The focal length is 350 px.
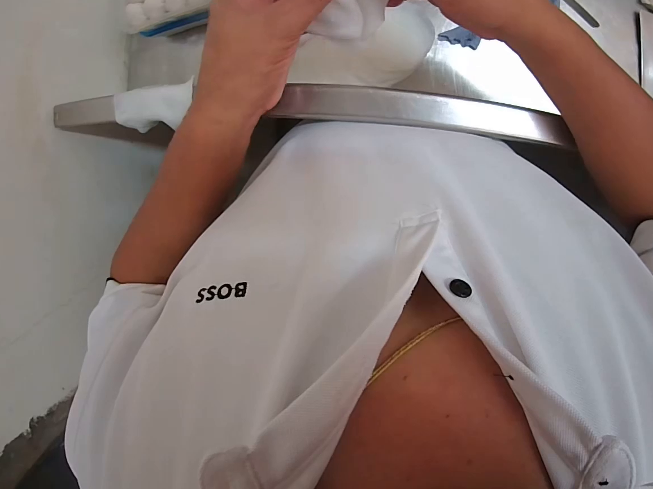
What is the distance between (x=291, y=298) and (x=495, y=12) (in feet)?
0.647

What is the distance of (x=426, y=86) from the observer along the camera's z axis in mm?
382

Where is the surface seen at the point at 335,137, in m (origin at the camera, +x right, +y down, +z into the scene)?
(0.007, -0.084, 0.264)

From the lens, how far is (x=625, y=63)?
303 millimetres

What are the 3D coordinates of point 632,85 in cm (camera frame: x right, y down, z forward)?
(21.8, -11.0, 15.4)

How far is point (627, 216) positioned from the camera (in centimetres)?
20.3

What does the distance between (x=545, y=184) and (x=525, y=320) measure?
0.413 ft

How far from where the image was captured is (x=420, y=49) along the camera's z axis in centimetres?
36.6

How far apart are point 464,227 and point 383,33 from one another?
316mm

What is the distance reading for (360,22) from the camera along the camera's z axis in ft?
0.736

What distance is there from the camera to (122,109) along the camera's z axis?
29.0 cm

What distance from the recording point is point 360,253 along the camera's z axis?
0.573 feet

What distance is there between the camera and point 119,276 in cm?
27.9

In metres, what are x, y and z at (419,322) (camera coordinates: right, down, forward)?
(0.044, 0.037, 0.158)

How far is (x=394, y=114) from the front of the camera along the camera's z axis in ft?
0.910
